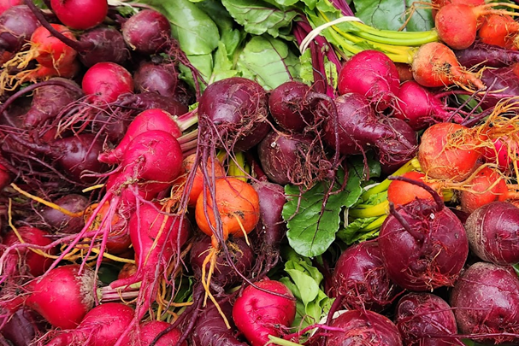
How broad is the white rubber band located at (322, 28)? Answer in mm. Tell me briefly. I'd estimate 5 mm.
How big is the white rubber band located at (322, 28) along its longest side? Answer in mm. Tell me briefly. Best guess, 65 mm.
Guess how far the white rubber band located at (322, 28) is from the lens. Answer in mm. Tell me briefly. The white rubber band located at (322, 28) sits about 775 mm away.
